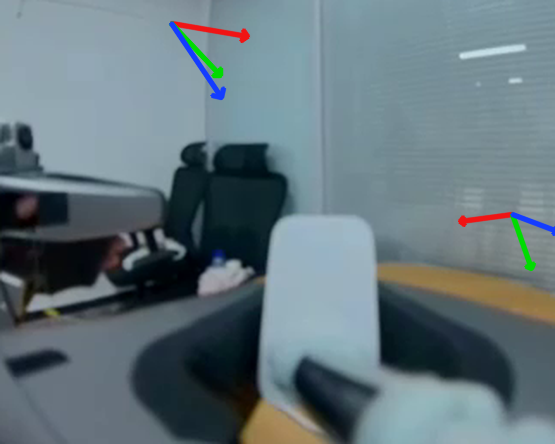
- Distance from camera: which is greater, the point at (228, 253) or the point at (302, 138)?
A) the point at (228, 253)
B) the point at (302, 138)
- A)
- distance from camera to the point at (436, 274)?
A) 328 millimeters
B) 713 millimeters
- B)
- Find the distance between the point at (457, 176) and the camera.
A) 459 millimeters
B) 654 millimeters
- B)
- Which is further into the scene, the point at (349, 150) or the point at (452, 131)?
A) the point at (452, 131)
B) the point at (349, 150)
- B)
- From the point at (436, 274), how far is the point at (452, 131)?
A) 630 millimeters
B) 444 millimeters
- B)
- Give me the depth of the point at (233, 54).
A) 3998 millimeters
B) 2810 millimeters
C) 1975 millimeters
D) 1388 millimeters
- D)
